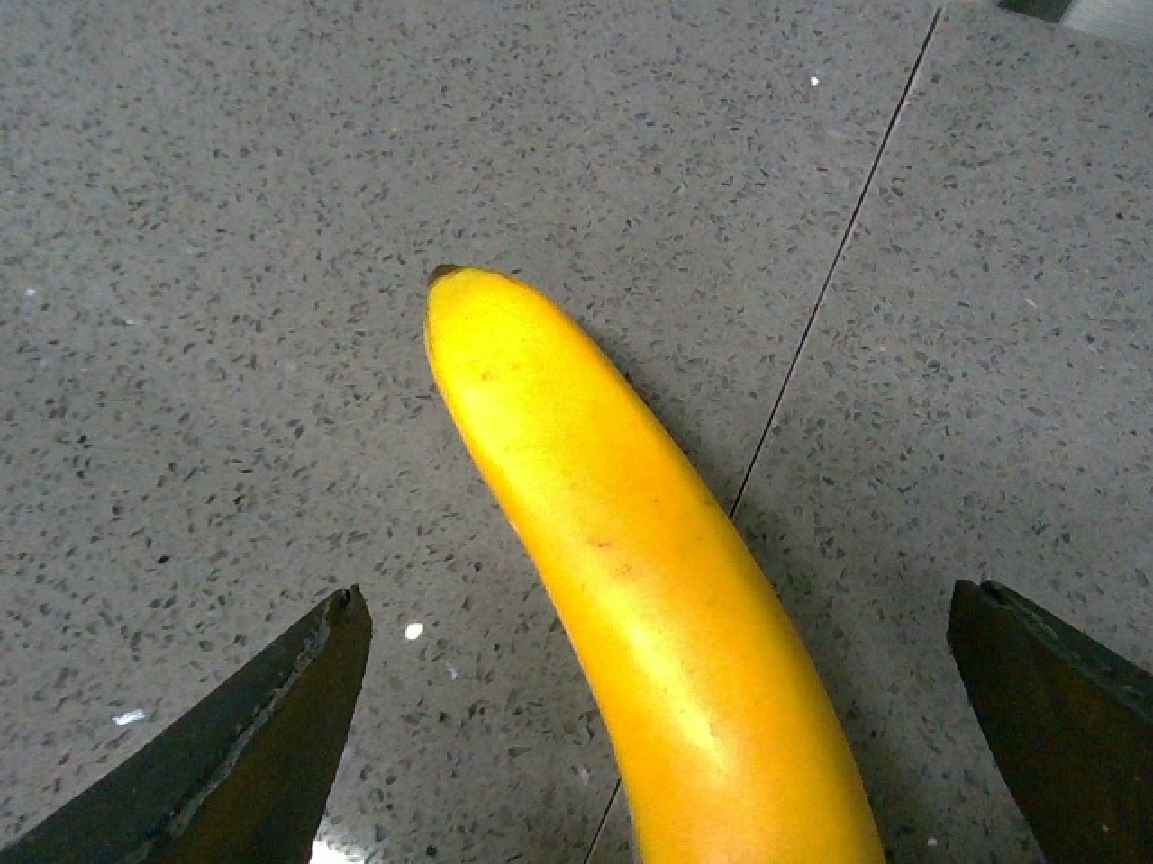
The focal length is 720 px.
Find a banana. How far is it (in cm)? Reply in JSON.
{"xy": [734, 756], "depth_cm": 10.5}
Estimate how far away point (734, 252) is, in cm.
18.5
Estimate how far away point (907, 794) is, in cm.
13.5
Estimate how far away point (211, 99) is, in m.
0.214
